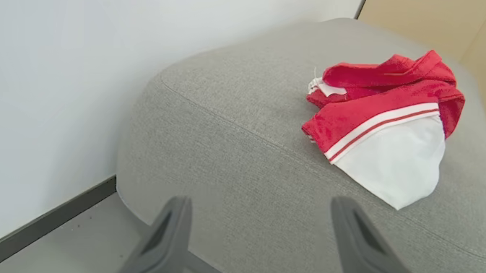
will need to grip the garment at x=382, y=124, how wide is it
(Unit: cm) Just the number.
16.6
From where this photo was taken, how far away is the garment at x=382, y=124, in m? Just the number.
0.391
